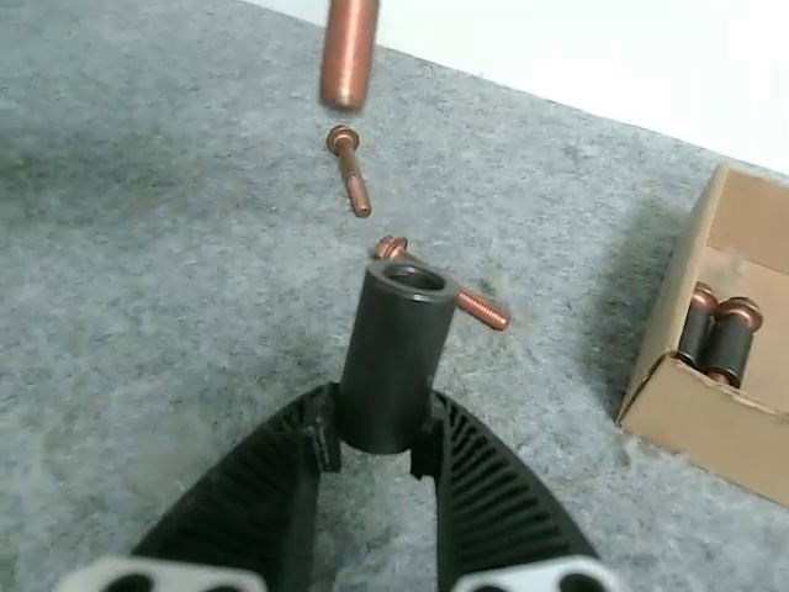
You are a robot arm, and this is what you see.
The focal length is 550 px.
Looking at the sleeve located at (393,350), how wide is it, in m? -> roughly 0.02 meters
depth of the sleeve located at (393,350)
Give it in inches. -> The camera is 4 inches from the sleeve located at (393,350).
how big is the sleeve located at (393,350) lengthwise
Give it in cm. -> Roughly 4 centimeters at its longest.
